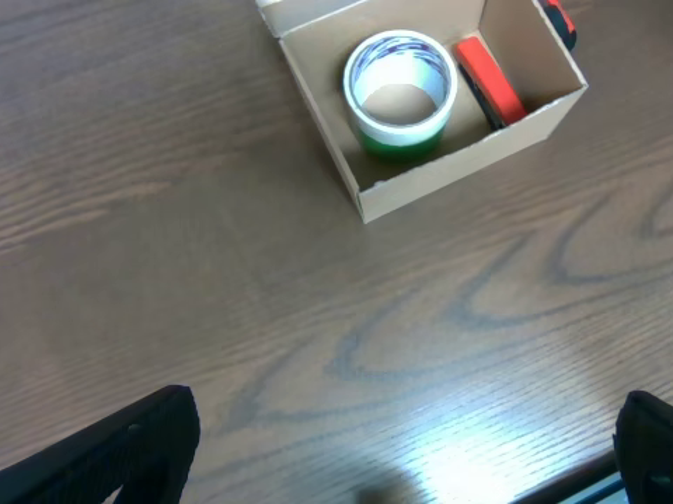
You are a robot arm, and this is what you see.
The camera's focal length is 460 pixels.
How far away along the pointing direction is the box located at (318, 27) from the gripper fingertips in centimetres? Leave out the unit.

31.7

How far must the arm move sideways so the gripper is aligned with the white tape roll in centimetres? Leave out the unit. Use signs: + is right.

-0.5

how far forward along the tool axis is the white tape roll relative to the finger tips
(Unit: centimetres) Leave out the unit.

35.1

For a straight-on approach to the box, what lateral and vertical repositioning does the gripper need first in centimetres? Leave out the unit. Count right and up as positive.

(-6.5, 7.4)

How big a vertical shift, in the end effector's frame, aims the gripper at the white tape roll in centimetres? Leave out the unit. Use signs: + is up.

5.2

